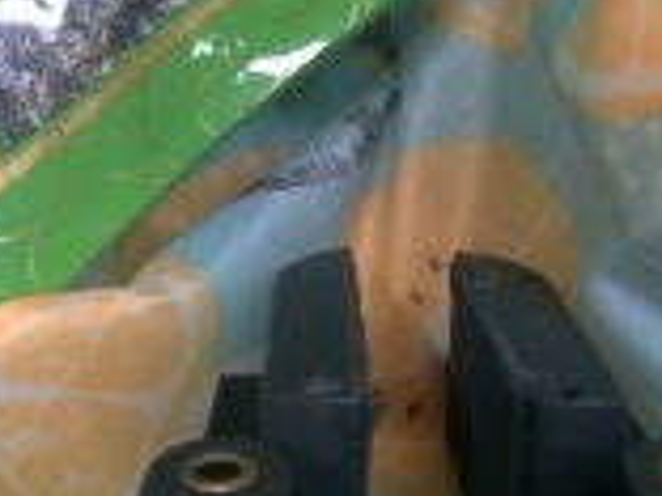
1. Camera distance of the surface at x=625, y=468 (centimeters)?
6.9
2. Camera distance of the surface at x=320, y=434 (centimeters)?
7.1
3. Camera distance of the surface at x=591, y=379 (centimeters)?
7.3
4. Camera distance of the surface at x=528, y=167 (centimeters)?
8.9
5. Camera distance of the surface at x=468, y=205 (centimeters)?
9.3
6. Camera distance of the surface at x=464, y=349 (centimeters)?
8.4
